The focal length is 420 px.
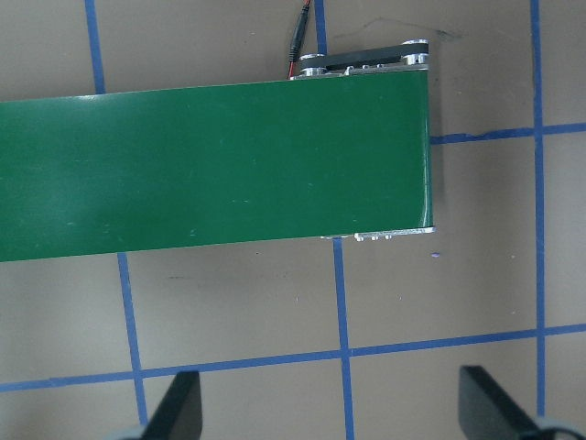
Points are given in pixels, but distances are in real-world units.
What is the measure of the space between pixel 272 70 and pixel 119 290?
30.0 cm

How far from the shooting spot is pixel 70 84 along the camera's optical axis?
1.484 feet

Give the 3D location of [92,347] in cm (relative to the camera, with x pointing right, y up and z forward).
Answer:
(-23.7, -14.9, 48.9)

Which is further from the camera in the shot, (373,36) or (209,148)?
(373,36)

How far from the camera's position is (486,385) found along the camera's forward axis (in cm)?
12.8

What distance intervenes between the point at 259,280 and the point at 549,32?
0.427 m

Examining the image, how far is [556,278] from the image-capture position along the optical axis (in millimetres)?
503

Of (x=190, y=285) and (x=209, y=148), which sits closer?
(x=209, y=148)

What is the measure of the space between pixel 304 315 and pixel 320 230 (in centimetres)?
13.0

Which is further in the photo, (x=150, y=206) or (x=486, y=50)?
(x=486, y=50)

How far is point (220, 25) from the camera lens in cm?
45.1

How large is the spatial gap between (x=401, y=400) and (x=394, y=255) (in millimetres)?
180

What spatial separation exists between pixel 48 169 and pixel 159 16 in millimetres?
196

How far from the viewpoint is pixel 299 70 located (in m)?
0.458

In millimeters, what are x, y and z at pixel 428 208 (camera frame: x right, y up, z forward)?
(130, 11, 420)

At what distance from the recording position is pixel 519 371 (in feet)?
1.694

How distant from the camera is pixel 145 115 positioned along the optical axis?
1.298 ft

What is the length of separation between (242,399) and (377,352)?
17.1 centimetres

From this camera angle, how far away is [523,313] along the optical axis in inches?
19.97

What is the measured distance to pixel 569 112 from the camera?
47.9 cm

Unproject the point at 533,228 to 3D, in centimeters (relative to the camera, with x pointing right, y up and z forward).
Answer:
(27.7, -1.1, 49.4)
